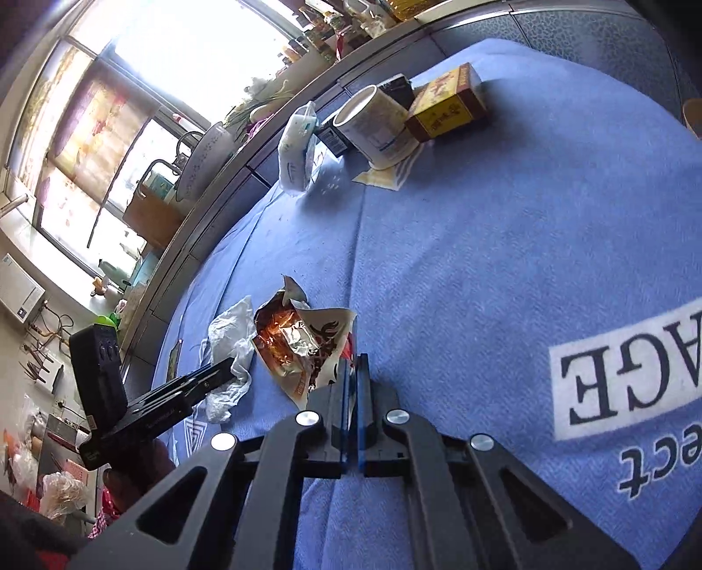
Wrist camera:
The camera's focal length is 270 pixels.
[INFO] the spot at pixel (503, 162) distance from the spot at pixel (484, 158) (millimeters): 17
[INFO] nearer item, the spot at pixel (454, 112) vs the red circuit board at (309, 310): No red circuit board visible.
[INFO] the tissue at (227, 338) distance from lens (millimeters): 237
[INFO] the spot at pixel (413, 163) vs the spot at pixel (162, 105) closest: spot at pixel (413, 163)
